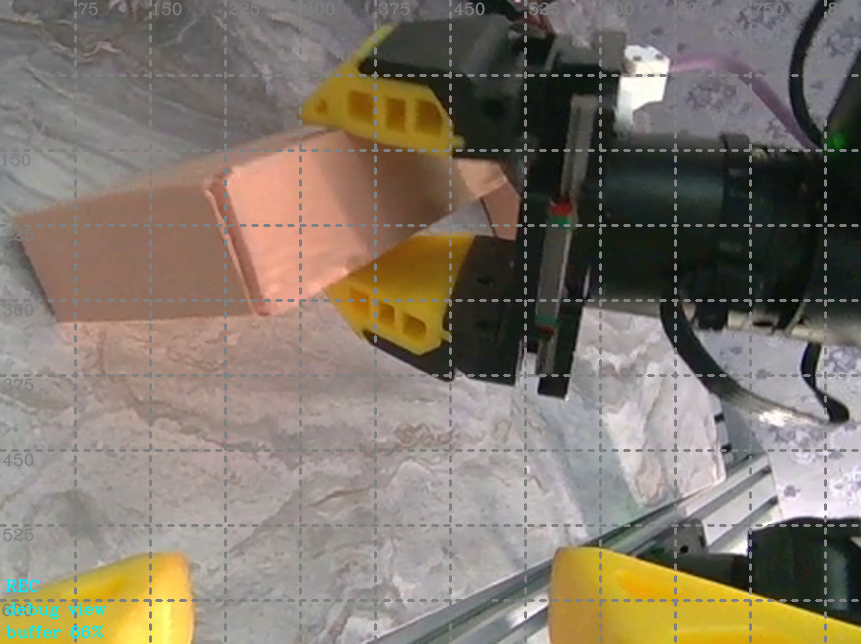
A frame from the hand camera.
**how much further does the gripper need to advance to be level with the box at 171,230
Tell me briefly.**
About 0.133 m.

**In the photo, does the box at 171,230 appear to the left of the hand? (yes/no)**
Yes

